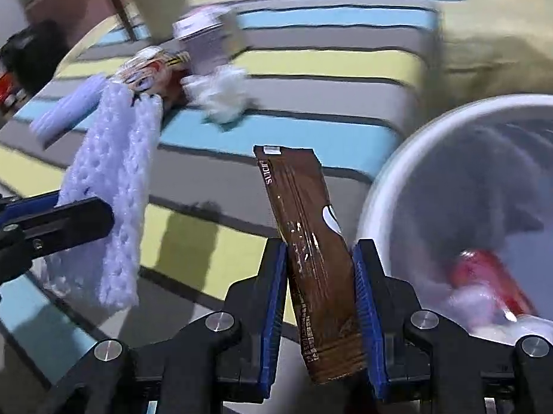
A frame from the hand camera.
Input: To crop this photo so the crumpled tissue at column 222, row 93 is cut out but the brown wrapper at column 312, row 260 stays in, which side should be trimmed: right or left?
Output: left
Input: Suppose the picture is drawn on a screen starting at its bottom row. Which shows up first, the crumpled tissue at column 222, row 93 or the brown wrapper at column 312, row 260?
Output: the brown wrapper
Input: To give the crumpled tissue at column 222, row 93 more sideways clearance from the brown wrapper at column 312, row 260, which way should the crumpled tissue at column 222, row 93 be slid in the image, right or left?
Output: left
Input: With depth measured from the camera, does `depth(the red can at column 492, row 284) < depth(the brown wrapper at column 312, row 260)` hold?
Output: no
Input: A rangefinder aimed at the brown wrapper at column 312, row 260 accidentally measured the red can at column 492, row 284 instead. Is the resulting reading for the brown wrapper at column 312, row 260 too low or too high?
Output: too high
